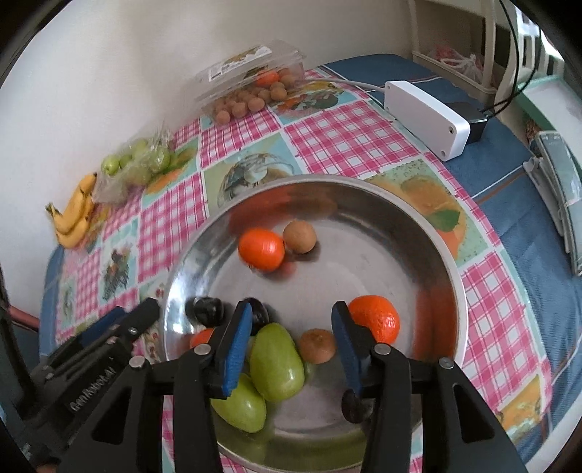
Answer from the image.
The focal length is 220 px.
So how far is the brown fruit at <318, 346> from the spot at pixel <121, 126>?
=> 52.5 cm
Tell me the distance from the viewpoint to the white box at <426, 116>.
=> 17.1 cm
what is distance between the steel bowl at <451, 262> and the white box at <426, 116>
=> 16.2 cm
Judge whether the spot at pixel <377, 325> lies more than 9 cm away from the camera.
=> yes
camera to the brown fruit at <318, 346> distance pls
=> 13.7 cm
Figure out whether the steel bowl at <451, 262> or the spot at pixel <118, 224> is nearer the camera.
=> the steel bowl at <451, 262>
